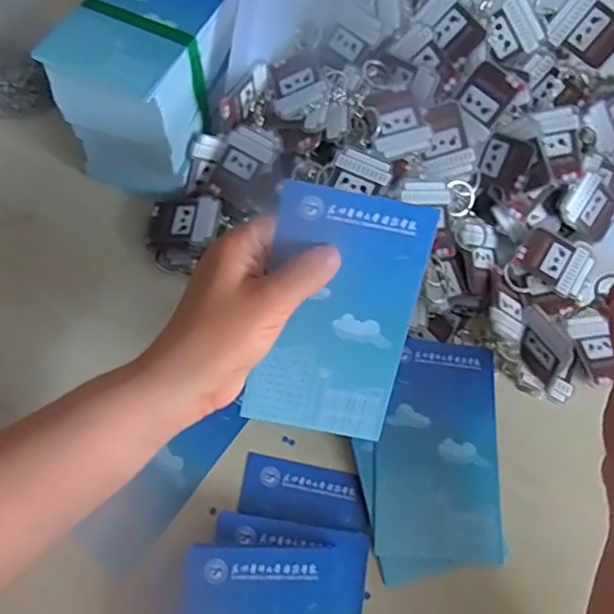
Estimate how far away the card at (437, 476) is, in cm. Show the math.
Edges: (423, 340), (437, 574)
Actual size: about 14.8 cm
Size in the image = sqrt((437 - 423)^2 + (574 - 340)^2) = 234 px
Focal length: about 580 px
Distance from the camera = focal length * actual size / size in the image = 580 * 14.8 / 234 = 36.7 cm
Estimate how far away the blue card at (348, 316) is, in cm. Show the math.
Edges: (361, 193), (317, 431)
Actual size: about 13.0 cm
Size in the image = sqrt((361 - 317)^2 + (431 - 193)^2) = 242 px
Distance from the camera = focal length * actual size / size in the image = 580 * 13.0 / 242 = 31.2 cm
